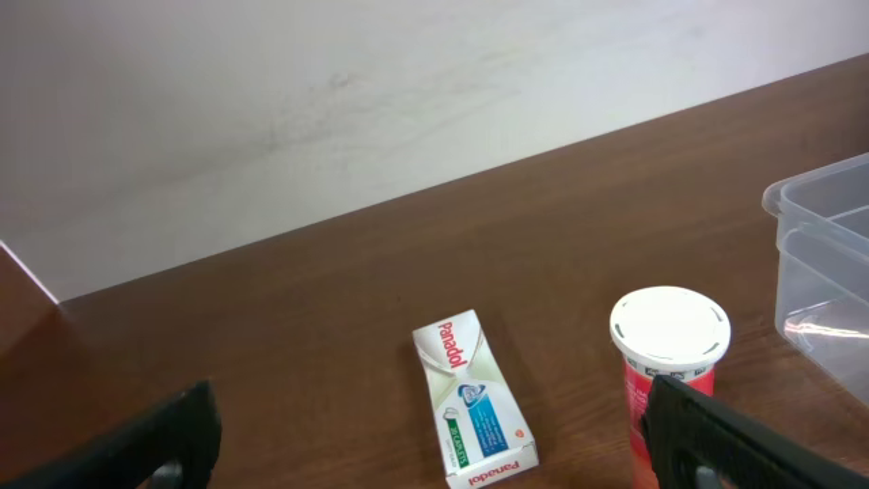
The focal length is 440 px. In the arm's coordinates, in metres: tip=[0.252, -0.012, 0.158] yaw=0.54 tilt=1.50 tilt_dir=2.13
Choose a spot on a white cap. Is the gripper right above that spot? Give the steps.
White cap: at (668, 356)
Where the gripper would land: below the picture
Offset right in the picture ≈ 0.064 m
Offset up in the picture ≈ 0.034 m
Picture right, in the arm's axes = (cos(yaw), sin(yaw)) = (cos(0.54), sin(0.54)) = (0.858, 0.514)
Picture up, in the arm's axes = (-sin(yaw), cos(yaw)) = (-0.514, 0.858)
Move = offset right × picture right + offset up × picture up = 0.064 × (0.858, 0.514) + 0.034 × (-0.514, 0.858) = (0.037, 0.062) m
Goal = tip + move = (0.252, -0.012) + (0.037, 0.062) = (0.289, 0.050) m
Distance to move = √(0.037² + 0.062²) = 0.072 m
Lined up (within 0.02 m)? 0.072 ≥ 0.02, so no
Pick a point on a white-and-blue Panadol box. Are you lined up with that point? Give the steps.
White-and-blue Panadol box: at (473, 398)
Where the gripper would land: below the picture
Offset right in the picture ≈ -0.015 m
Offset up in the picture ≈ 0.120 m
Picture right, in the arm's axes = (cos(yaw), sin(yaw)) = (cos(0.54), sin(0.54)) = (0.858, 0.514)
Picture up, in the arm's axes = (-sin(yaw), cos(yaw)) = (-0.514, 0.858)
Move = offset right × picture right + offset up × picture up = -0.015 × (0.858, 0.514) + 0.120 × (-0.514, 0.858) = (-0.075, 0.095) m
Goal = tip + move = (0.252, -0.012) + (-0.075, 0.095) = (0.177, 0.083) m
Distance to move = √((-0.075)² + 0.095²) = 0.121 m
Lined up (within 0.02 m)? 0.121 ≥ 0.02, so no
